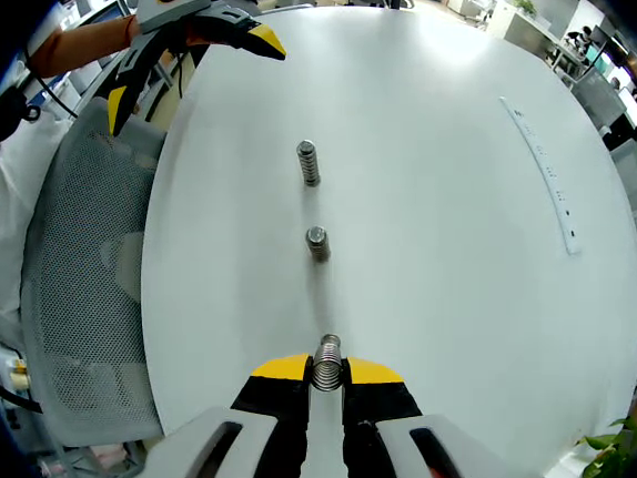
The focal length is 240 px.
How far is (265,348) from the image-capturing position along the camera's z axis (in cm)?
19.0

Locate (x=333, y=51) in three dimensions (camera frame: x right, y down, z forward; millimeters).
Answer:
(24, -324, 311)

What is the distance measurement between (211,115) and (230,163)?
10.7 cm

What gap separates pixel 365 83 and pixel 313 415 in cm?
40.2

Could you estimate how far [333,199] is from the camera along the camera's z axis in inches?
8.95

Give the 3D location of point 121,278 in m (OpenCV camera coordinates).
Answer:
(-0.252, 0.049, 0.220)

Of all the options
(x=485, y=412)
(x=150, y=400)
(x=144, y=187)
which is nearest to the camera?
(x=485, y=412)

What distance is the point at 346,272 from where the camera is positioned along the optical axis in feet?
0.68

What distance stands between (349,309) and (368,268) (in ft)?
0.13

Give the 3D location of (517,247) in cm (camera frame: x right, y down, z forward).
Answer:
(22.9, 0.8, 20.0)

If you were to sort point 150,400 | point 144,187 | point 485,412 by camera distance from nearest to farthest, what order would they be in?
point 485,412, point 150,400, point 144,187

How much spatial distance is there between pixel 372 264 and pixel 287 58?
1.184 ft

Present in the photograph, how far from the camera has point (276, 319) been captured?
0.20 metres

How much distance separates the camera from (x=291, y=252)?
0.21 m

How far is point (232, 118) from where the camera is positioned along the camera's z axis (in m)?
0.27

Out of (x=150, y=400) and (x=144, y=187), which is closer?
(x=150, y=400)

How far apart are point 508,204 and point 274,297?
286 millimetres

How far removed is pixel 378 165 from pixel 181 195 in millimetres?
227

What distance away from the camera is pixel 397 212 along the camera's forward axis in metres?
0.22

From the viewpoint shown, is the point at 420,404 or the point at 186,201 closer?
the point at 420,404

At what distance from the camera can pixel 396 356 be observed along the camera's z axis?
0.18 metres

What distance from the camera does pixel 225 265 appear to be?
0.704ft

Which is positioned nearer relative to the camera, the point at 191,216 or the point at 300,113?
the point at 191,216
